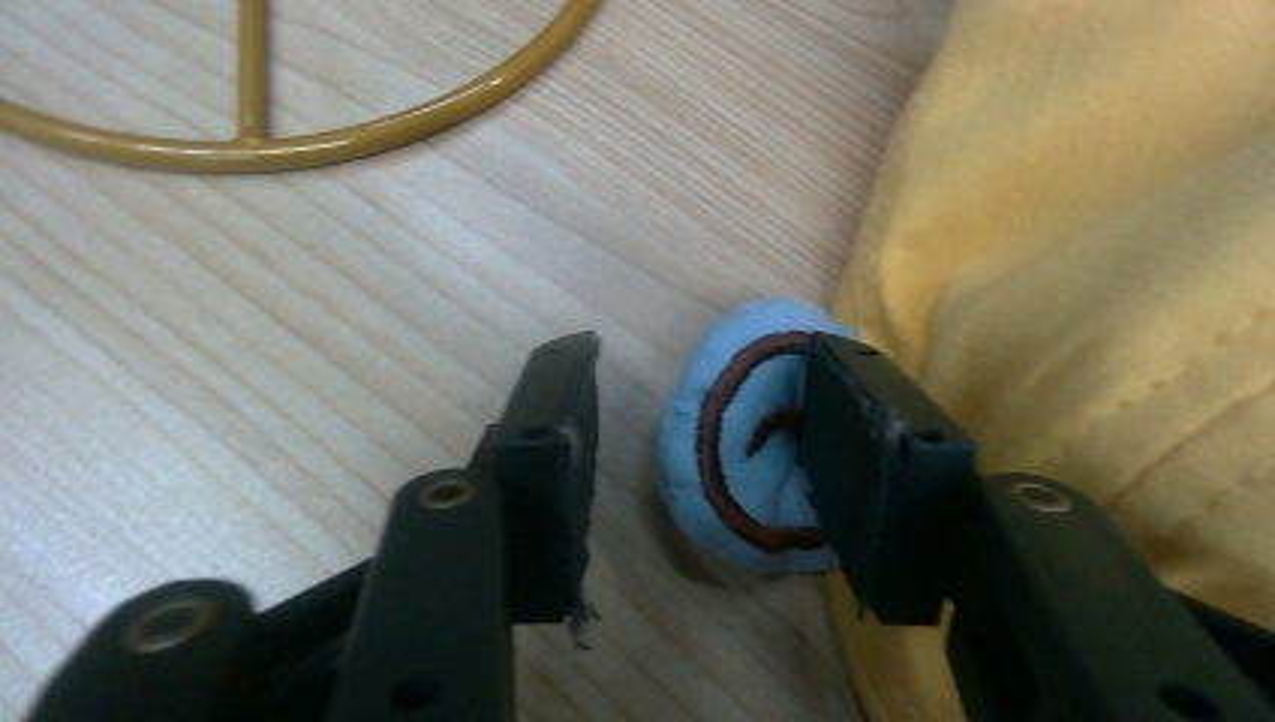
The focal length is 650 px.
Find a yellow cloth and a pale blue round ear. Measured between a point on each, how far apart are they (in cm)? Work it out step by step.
Yellow cloth: pixel (1059, 284), depth ~ 10.2 cm
Pale blue round ear: pixel (738, 485), depth ~ 9.0 cm
Offset in the image plane ~ 6.0 cm
Depth offset = 10.2 - 9.0 = 1.2 cm
Distance = sqrt(offset in the image plane**2 + depth offset**2) = sqrt(6.0**2 + 1.2**2) = 6.1 cm
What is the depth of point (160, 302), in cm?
10.8
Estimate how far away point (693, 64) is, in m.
0.142
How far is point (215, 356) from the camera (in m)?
0.107
